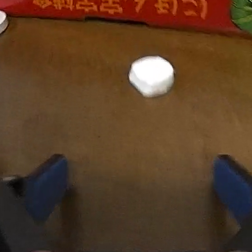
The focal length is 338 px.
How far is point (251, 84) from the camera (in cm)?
22.3
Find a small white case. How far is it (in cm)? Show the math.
Location: (151, 76)
Opposite edges: (128, 77), (174, 77)
Size in the image = 174 - 128 = 46 px
True size ≈ 3.1 cm
Distance from the camera = focal length · true size / size in the image = 338 · 3.1 / 46 = 22.8 cm
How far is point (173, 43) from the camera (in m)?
0.262
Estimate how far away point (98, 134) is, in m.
0.191
